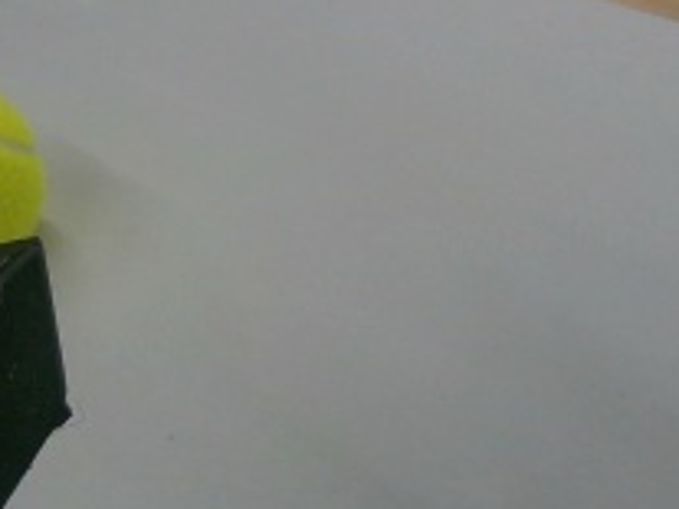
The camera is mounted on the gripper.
In terms of depth, which comes first from the camera: the point at x=100, y=87 or the point at x=300, y=241? Answer in a sentence.
=> Of the two, the point at x=100, y=87 and the point at x=300, y=241, the one nearest the camera is the point at x=300, y=241.
Now find how far the point at x=300, y=241 is from the point at x=313, y=224. Answer in a sentence.
=> The direct distance between the point at x=313, y=224 and the point at x=300, y=241 works out to 0.9 centimetres.
I need the actual distance from the point at x=162, y=448 to the point at x=257, y=346, not the on-screen one. Answer in a sentence.
=> distance from the point at x=162, y=448 to the point at x=257, y=346 is roughly 4.1 centimetres
Judging by depth only, is the point at x=313, y=224 nearer to the viewer than the point at x=257, y=346? Write 1 for yes and 0 for no.
=> 0
Depth to the point at x=162, y=448, please. Answer in a sentence.
=> Relative to the camera, the point at x=162, y=448 sits at a depth of 19.2 centimetres.
